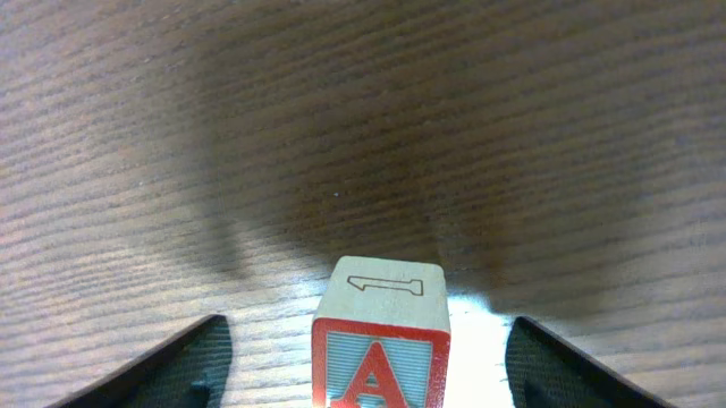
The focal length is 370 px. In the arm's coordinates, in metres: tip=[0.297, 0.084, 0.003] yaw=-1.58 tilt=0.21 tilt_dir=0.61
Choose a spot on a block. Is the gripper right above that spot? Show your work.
Block: pixel (381, 330)
Going straight down, the gripper lands at: (362, 334)
Gap right in the image ≈ 0.007 m
Gap up in the image ≈ 0.013 m
Image right, in the arm's axes = (cos(yaw), sin(yaw)) = (cos(-1.58), sin(-1.58)) = (-0.009, -1.000)
Image up, in the arm's axes = (-sin(yaw), cos(yaw)) = (1.000, -0.009)
Move = gap right × image right + gap up × image up = 0.007 × (-0.009, -1.000) + 0.013 × (1.000, -0.009) = (0.013, -0.007) m
Target = tip + move = (0.297, 0.084) + (0.013, -0.007) = (0.310, 0.077) m
Distance to move = √(0.013² + (-0.007)²) = 0.015 m
Lined up (within 0.02 m)? 0.015 < 0.02, so yes
